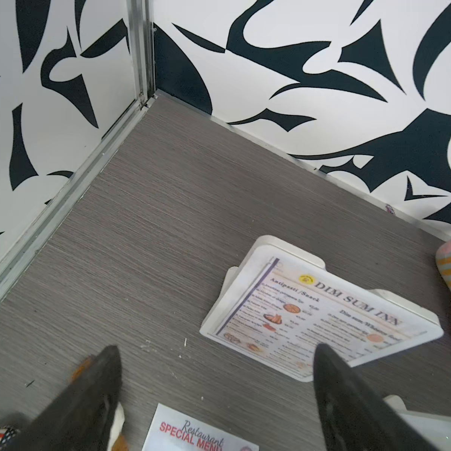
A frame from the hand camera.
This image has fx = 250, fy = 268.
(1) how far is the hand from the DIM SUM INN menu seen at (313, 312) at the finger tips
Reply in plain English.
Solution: Estimated at 17.7 centimetres.
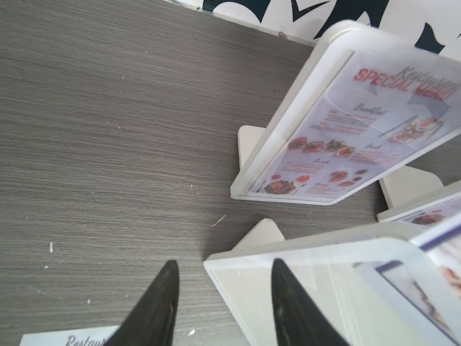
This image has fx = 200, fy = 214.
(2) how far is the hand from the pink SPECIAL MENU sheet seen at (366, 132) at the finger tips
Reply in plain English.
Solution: Estimated at 16.5 centimetres.
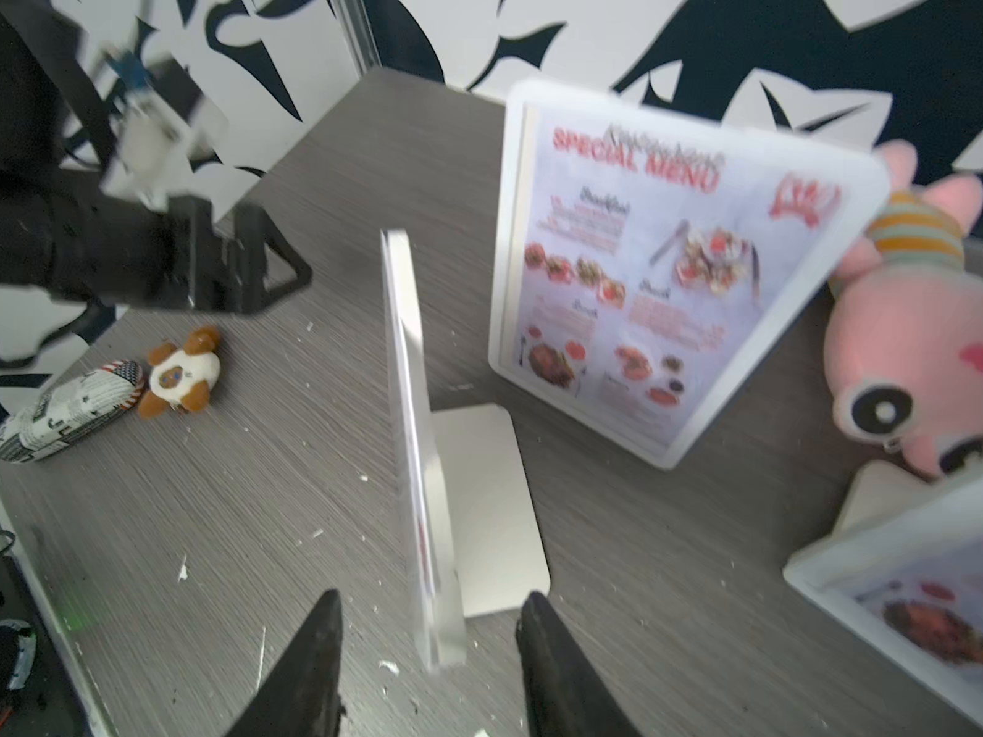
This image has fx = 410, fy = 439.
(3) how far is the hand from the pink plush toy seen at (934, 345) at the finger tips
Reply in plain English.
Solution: Estimated at 33.6 centimetres.
